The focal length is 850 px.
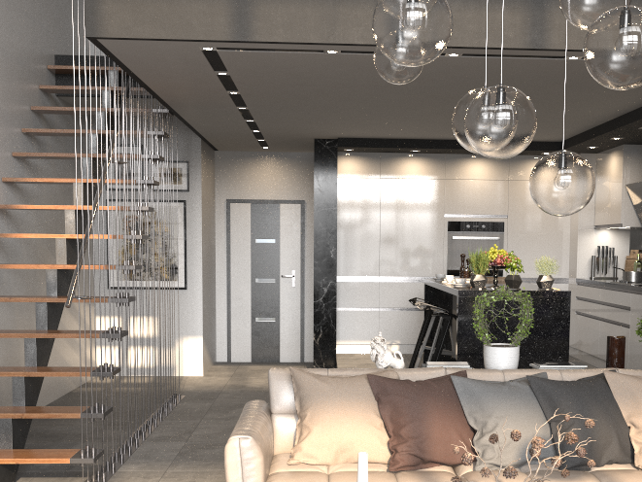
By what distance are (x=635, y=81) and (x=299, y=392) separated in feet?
8.25

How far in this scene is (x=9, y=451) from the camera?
205 inches

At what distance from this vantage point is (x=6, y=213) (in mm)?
7029

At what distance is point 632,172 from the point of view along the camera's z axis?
28.2 feet

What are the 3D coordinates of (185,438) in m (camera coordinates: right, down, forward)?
(-1.04, 1.52, 6.49)

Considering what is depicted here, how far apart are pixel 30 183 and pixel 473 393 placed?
4374 millimetres

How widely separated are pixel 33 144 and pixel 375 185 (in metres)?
3.74

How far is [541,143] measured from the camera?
931 cm

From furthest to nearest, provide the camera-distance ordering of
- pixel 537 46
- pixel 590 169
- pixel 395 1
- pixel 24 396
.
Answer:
1. pixel 24 396
2. pixel 537 46
3. pixel 590 169
4. pixel 395 1

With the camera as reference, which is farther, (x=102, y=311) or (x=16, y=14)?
(x=102, y=311)

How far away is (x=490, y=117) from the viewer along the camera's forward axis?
2.72m

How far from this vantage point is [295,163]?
10.8m

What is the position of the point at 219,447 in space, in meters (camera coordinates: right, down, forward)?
(-0.74, 1.52, 6.20)

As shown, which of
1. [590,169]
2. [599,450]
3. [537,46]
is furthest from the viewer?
[537,46]

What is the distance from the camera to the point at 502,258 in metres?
6.76

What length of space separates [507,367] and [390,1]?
2932 mm

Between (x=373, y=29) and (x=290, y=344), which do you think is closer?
(x=373, y=29)

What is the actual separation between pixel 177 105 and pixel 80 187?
3.59 ft

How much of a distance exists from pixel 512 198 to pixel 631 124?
2590 mm

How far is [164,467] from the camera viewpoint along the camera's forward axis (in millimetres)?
5630

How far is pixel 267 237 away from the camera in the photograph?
10815 millimetres

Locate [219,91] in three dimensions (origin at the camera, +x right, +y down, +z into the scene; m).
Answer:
(-0.76, -1.13, 6.70)

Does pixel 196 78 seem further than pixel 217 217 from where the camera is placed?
No
